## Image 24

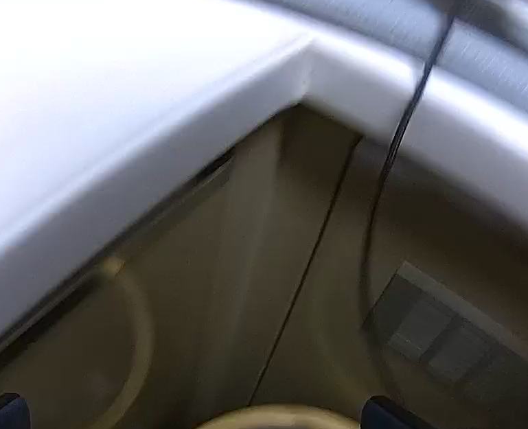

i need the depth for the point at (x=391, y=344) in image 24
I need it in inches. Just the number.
16.0
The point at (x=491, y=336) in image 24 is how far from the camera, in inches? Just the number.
13.4
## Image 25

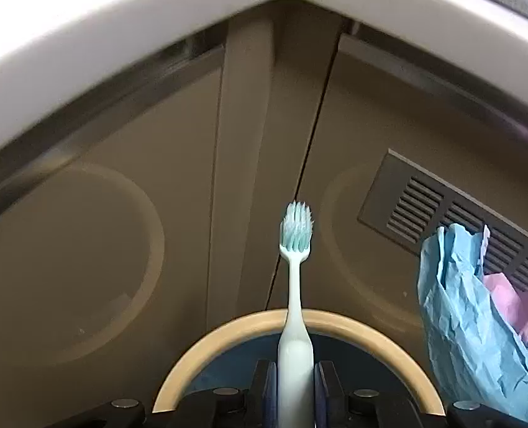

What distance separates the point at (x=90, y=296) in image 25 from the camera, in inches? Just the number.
11.4
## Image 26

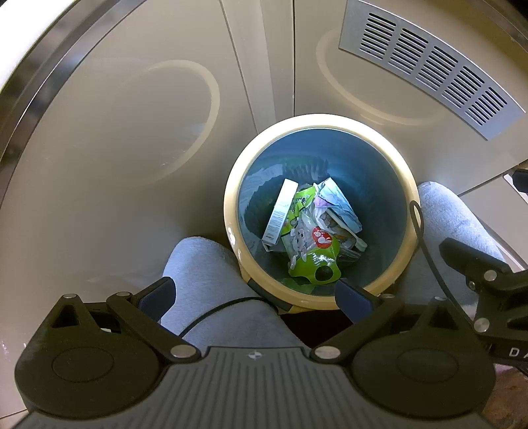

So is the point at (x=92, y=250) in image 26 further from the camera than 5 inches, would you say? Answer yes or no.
yes
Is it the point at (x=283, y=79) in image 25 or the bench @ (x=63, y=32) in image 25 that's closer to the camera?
bench @ (x=63, y=32) in image 25
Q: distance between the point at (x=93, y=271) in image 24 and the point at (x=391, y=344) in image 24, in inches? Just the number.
10.8
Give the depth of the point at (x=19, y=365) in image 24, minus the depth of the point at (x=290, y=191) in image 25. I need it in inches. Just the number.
-9.5
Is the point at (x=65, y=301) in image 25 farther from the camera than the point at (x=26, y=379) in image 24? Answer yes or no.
yes
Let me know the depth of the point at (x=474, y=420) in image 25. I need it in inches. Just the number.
3.2
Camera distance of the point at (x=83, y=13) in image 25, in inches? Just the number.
6.6
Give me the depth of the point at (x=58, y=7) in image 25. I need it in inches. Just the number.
6.6
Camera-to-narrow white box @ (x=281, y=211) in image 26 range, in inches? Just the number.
19.5
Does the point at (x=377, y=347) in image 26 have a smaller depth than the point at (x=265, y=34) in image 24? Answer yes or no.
yes
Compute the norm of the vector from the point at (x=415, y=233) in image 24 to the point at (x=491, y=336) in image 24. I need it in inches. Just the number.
3.9
